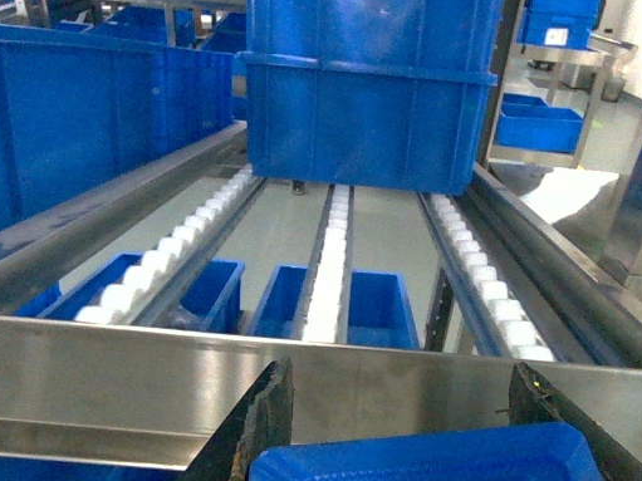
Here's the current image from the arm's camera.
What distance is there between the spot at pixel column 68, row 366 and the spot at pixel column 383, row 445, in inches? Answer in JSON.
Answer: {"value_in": 11.2}
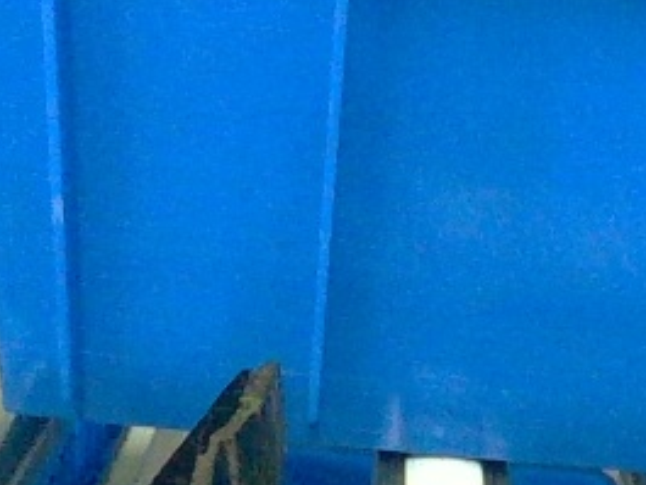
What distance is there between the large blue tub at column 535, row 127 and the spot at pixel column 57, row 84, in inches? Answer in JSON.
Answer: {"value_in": 4.4}
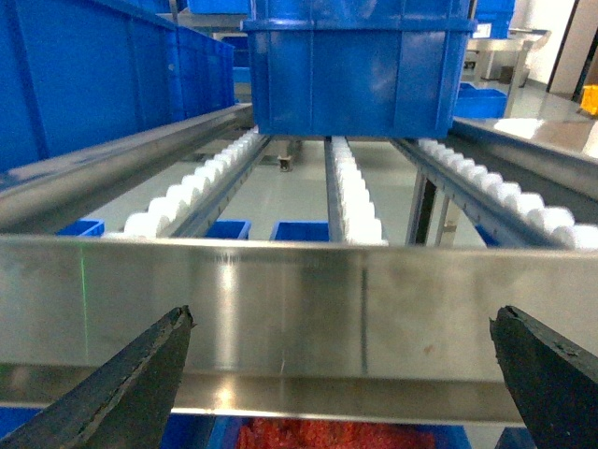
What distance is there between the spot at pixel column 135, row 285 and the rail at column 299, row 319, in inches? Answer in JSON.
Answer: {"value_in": 3.1}
